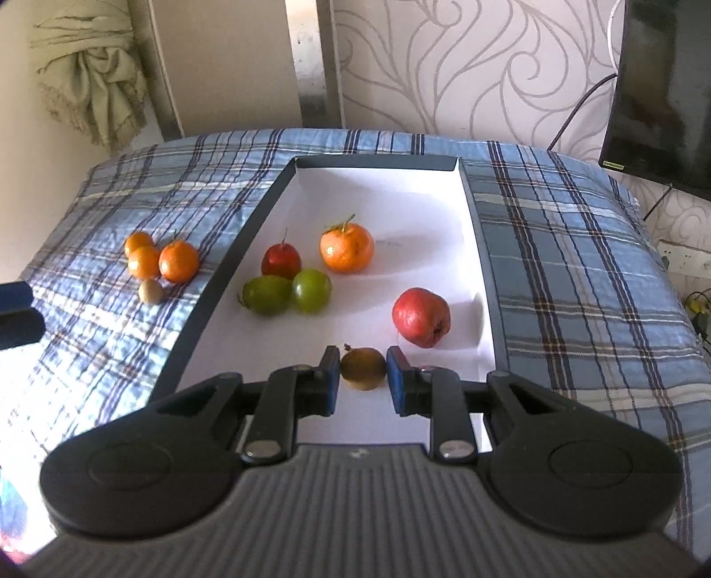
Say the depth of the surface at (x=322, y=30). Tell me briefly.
Estimated at 399 mm.
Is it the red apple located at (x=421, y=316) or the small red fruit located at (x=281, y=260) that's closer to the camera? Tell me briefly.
The red apple, I think.
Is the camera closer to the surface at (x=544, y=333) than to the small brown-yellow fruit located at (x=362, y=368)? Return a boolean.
false
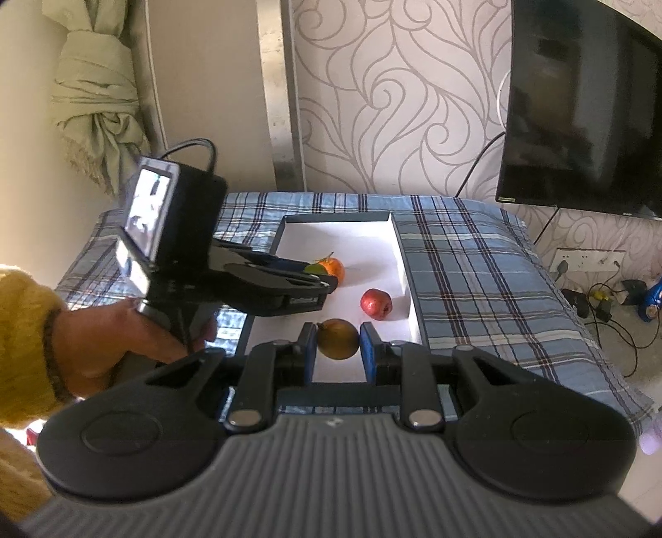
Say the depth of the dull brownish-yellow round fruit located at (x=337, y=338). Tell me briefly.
Estimated at 133 mm.
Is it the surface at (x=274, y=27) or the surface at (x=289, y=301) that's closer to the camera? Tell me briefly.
The surface at (x=289, y=301), I think.
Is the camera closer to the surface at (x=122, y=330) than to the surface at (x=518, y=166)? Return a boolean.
true
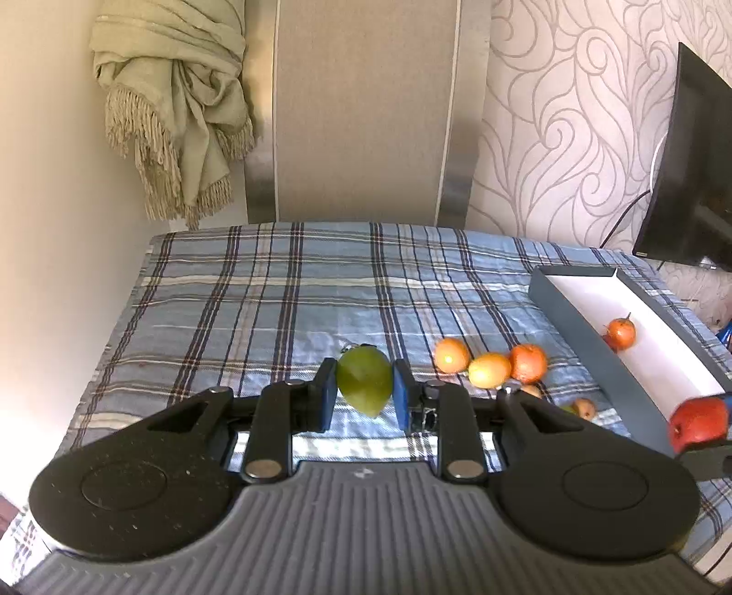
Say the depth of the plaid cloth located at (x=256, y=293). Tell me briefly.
Estimated at 377 mm.
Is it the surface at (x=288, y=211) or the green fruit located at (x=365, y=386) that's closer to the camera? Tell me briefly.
The green fruit located at (x=365, y=386), I think.
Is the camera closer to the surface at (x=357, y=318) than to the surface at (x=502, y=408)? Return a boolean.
false
